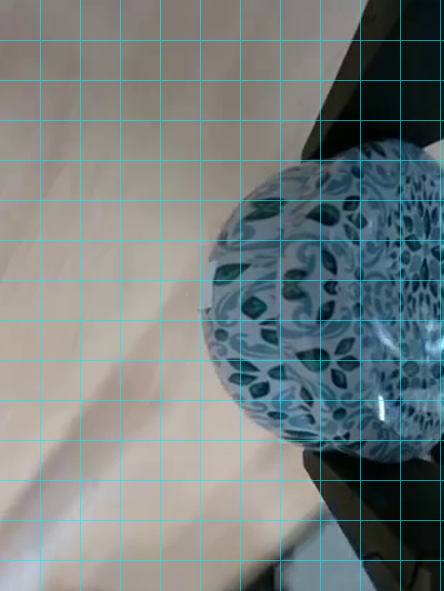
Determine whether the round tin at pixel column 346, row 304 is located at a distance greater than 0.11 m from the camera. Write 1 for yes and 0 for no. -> 0
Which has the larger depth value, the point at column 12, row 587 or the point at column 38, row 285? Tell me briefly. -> The point at column 12, row 587 sits farther back.
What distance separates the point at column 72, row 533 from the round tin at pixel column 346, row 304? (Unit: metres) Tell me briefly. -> Roughly 0.217 m in a straight line.
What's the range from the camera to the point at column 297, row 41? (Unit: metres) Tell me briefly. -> Looks like 0.133 m.
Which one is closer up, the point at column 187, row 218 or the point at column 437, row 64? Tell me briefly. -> the point at column 437, row 64
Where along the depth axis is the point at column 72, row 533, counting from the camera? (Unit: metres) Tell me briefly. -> Maybe 0.230 m.
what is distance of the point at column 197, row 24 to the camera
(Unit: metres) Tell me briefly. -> Around 0.123 m.
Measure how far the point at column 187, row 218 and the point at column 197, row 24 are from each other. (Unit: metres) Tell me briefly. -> ~0.050 m
